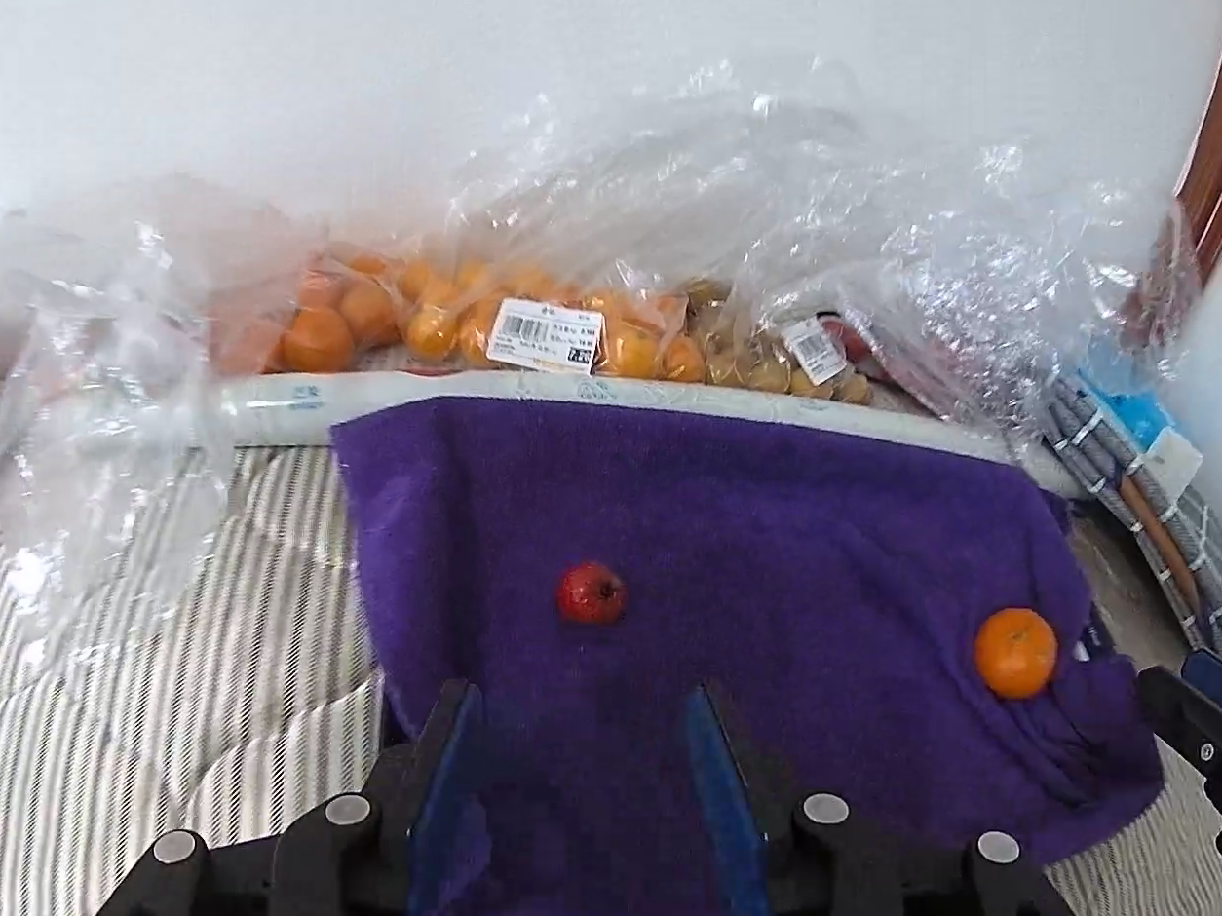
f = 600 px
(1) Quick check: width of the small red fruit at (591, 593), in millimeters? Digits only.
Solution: 24
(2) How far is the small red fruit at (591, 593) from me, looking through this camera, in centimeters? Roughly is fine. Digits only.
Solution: 21
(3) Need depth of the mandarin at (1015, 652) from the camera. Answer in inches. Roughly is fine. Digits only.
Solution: 8
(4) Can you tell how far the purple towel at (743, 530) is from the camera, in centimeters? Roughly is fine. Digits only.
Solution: 26
